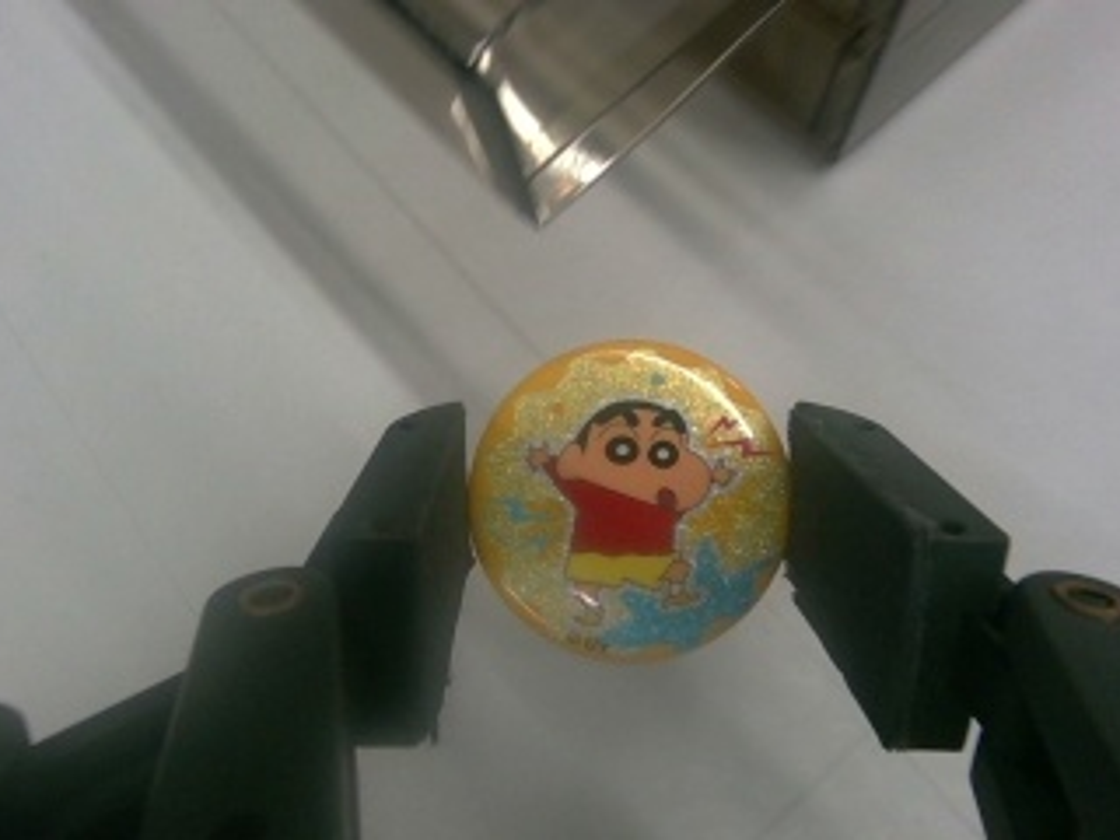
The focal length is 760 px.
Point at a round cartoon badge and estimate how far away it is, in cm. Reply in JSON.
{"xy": [628, 463], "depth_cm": 8.8}
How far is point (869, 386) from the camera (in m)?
0.16
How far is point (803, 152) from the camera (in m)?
0.18
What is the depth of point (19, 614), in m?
0.16
